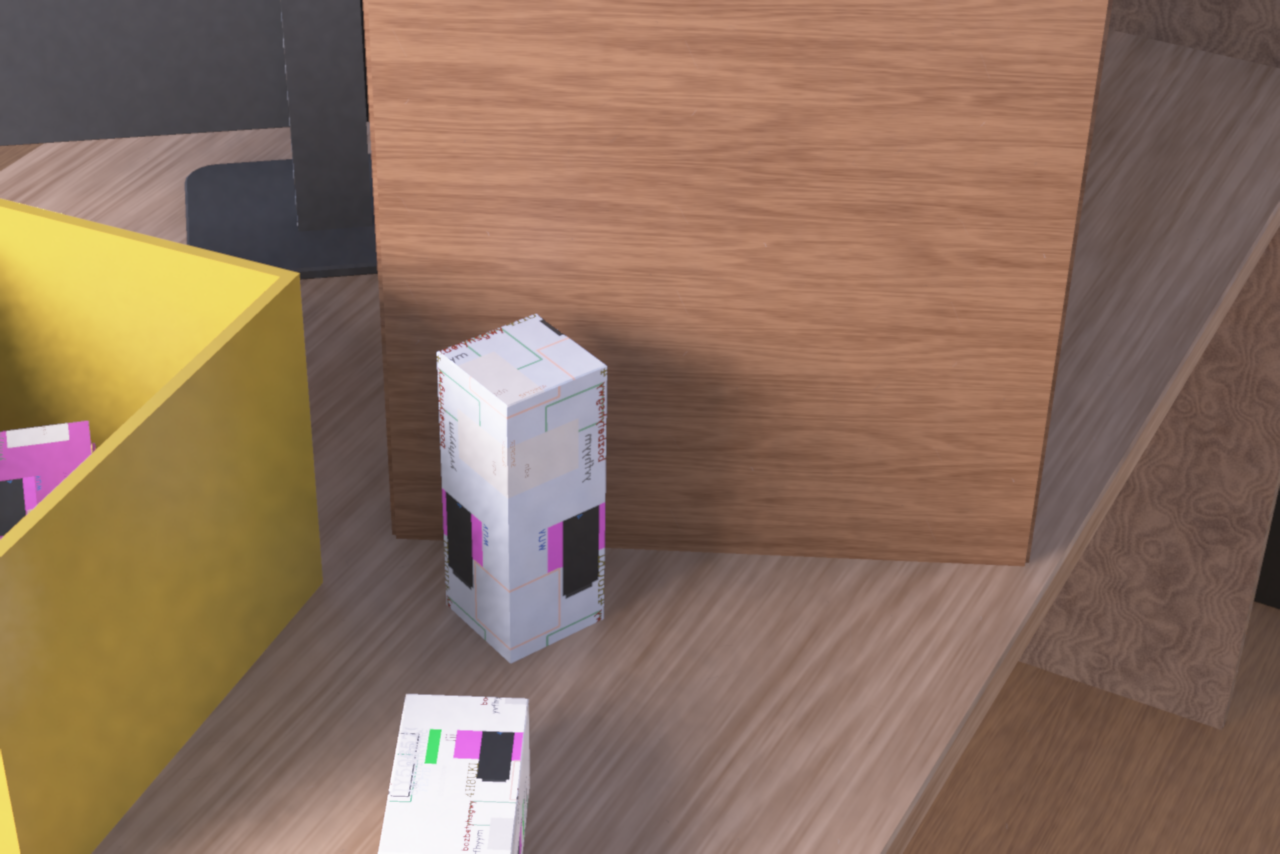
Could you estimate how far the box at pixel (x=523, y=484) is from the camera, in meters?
1.28 metres
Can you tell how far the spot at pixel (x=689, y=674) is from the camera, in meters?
1.34 metres
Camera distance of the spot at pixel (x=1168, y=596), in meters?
2.35 metres
